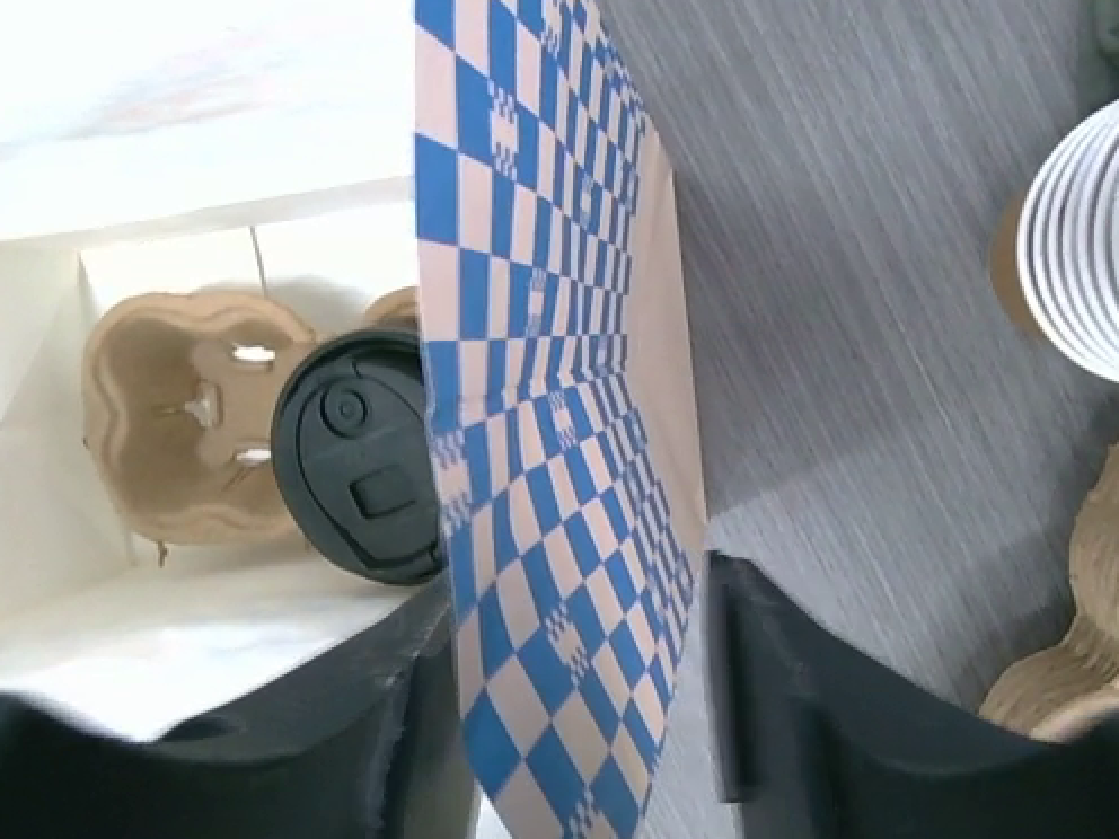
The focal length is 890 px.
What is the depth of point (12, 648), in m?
0.302
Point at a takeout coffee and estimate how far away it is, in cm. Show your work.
Location: (364, 479)
Edge pixels: (338, 339), (365, 575)
Apparent size = √((365 - 338)² + (575 - 339)²) = 238 px
Real size ≈ 7.8 cm
Depth = focal length · real size / apparent size = 890 · 7.8 / 238 = 29.2 cm
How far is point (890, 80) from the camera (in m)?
0.347
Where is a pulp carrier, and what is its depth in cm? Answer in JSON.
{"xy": [179, 411], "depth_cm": 39.3}
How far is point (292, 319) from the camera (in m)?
0.364
